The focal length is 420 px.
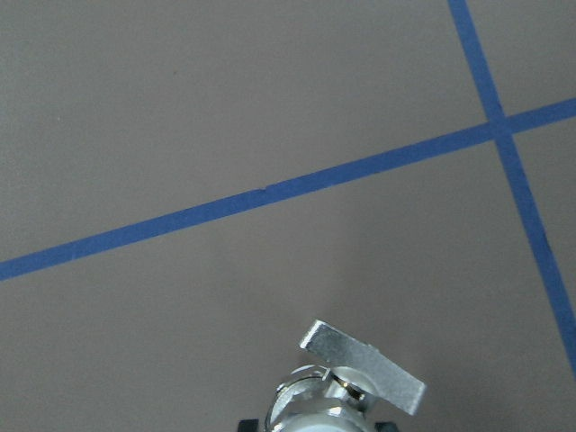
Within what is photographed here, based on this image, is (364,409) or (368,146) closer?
(364,409)

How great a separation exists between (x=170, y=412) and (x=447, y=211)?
185 mm

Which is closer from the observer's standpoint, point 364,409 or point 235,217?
point 364,409

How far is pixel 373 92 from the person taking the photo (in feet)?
0.77

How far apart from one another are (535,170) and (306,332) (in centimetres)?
15.3

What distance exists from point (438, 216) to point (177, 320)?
0.15 metres

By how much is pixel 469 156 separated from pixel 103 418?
244 millimetres

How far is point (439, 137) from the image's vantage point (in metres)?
0.23

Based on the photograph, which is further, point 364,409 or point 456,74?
point 456,74

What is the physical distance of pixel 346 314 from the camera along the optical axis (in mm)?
224

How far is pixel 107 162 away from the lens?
0.781ft

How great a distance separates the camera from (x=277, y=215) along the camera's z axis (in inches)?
9.09

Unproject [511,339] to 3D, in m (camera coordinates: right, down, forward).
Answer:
(0.118, 0.064, 0.220)

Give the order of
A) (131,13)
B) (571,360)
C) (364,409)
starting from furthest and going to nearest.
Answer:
1. (131,13)
2. (571,360)
3. (364,409)

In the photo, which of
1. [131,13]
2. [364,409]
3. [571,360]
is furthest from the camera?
[131,13]

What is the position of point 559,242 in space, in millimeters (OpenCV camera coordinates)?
(145, 13, 223)

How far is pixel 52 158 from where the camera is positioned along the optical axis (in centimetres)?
23.9

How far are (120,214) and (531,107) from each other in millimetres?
237

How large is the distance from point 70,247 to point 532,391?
26.1cm

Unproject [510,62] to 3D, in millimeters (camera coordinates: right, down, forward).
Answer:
(125, -87, 234)

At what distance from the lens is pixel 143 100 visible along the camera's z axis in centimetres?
24.1

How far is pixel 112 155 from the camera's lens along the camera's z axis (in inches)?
9.38

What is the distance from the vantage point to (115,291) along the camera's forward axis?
231mm
